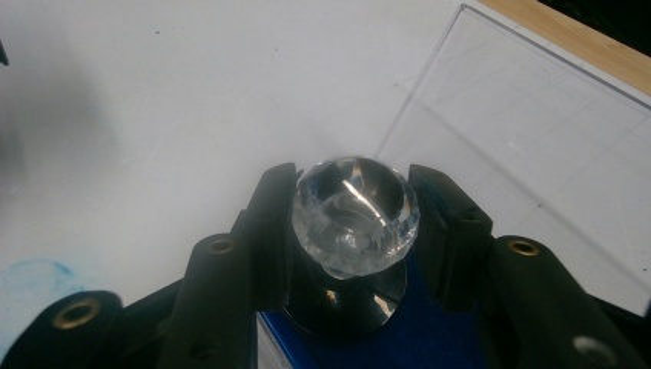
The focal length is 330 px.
[INFO] farther item, point (617,114) vs point (515,232): Point (617,114).
[INFO] point (587,249) camera range: 0.170 meters.
[INFO] point (427,314) depth from viewpoint: 0.131 meters.
[INFO] real distance point (427,314) to point (515,232): 0.078 meters.
